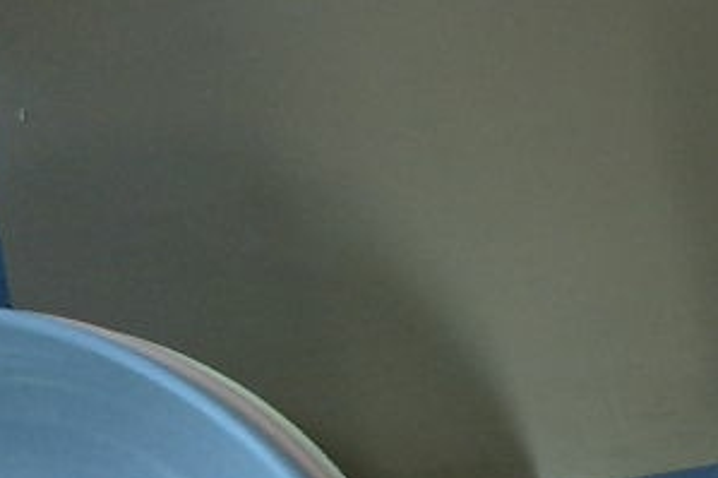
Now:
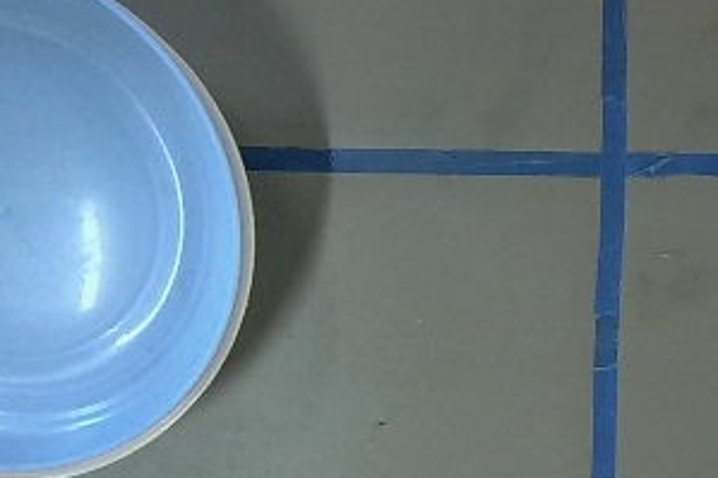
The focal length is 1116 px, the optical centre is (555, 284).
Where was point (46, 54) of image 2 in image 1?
[66, 441]
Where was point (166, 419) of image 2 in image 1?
out of view
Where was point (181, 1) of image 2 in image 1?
[265, 305]
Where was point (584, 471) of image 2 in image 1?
out of view
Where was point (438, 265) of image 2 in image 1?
out of view
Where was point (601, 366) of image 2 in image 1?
out of view
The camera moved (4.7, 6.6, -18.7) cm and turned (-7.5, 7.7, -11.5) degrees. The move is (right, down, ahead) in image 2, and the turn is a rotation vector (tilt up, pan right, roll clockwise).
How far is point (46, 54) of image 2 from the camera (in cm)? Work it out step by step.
Match in image 1: (66, 441)
Lens distortion: small
Without the rotation = (66, 441) rotated by (7.5, -7.7, 11.5) degrees = (-130, 178)
Shift in x = -130 - 46 = -176 px
Pixels from centre = -130 - 555 = -685 px
Depth = (focal length × move right - pixels from centre × move ahead) / shift = (1116 × 4.7 - (-685) × (-18.7)) / (-176) = (5245.2 - 12809.5) / (-176) = -7564.3 / (-176) = 43.0 cm
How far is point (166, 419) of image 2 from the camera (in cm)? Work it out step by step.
Match in image 1: out of view, so can't triangulate
Depth by eye ≈ 44.1 cm
